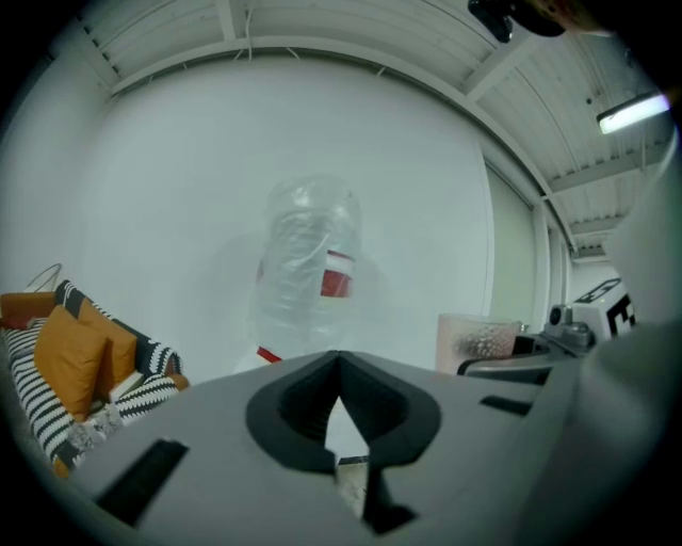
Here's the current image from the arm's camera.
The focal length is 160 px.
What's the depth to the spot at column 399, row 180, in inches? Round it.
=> ~27 in
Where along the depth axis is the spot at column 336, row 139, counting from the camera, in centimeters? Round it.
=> ~62 cm
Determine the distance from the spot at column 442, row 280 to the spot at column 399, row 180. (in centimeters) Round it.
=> ~53 cm
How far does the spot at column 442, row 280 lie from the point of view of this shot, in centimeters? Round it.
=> ~71 cm
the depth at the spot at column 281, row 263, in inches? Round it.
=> ~13 in
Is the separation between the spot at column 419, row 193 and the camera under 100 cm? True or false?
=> True
